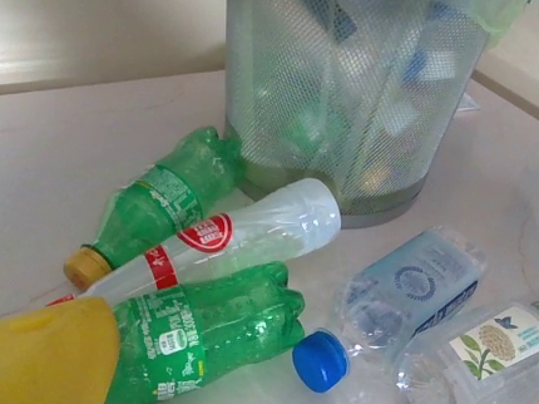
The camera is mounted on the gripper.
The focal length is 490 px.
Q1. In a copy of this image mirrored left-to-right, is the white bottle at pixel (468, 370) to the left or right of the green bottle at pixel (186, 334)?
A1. Left

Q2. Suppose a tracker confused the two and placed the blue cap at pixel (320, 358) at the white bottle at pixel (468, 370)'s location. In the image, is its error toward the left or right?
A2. Right

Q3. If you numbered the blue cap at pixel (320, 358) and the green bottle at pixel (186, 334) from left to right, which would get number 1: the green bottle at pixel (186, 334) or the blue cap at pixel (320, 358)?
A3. The green bottle

